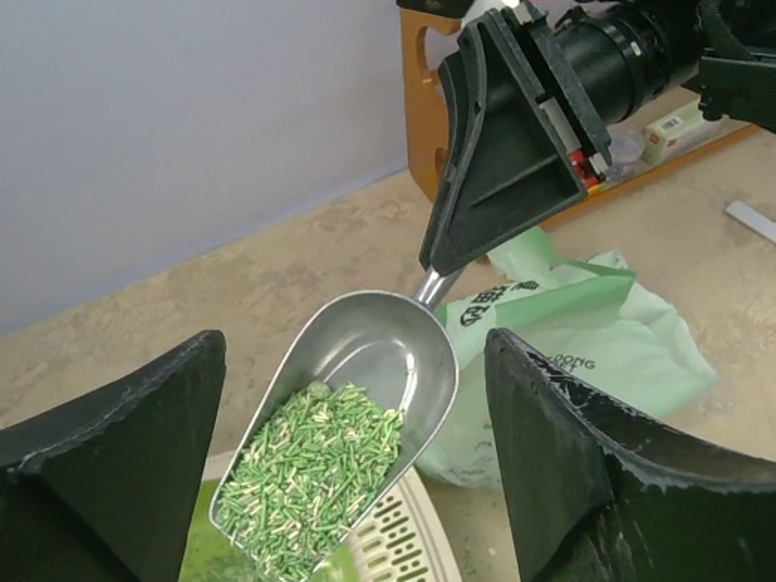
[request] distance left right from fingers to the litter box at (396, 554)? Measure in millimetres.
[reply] 17 millimetres to the right or so.
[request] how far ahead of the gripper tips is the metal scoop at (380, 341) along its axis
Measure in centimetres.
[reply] 8.5 centimetres ahead.
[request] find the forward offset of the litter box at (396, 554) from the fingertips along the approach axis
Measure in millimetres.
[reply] 44 millimetres in the pointing direction.
